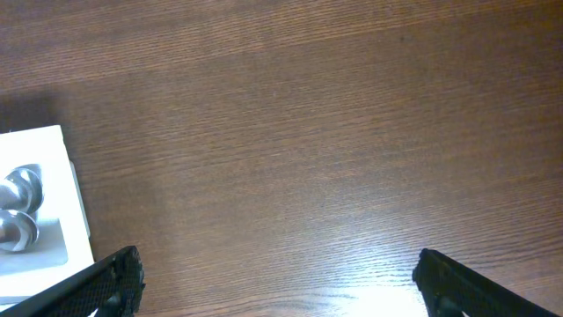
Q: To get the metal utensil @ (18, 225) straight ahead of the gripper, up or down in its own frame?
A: down
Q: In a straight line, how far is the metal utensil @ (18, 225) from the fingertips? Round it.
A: roughly 28 centimeters
